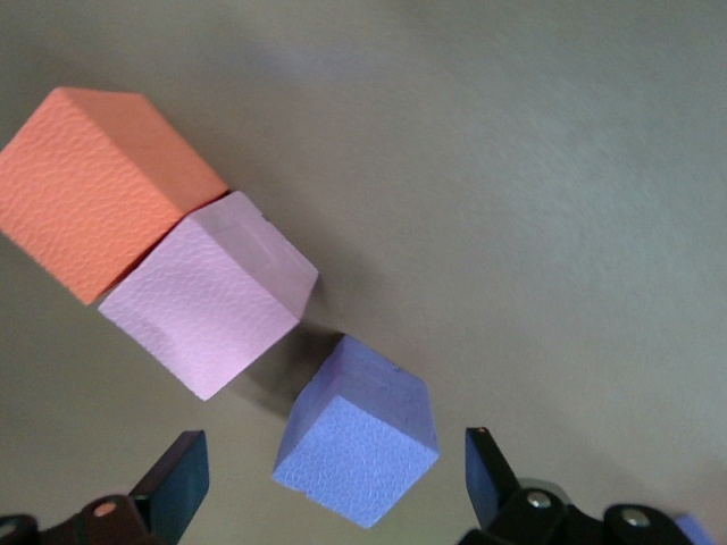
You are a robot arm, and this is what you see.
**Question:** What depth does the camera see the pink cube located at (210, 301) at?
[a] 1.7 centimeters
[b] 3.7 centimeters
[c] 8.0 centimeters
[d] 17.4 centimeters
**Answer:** d

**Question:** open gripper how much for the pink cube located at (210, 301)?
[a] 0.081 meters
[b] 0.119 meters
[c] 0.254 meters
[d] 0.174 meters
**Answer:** a

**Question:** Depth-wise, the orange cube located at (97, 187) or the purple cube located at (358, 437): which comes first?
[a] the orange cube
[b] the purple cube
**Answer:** a

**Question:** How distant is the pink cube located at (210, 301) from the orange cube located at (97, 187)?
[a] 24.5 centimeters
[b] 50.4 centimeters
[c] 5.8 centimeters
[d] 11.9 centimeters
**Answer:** c

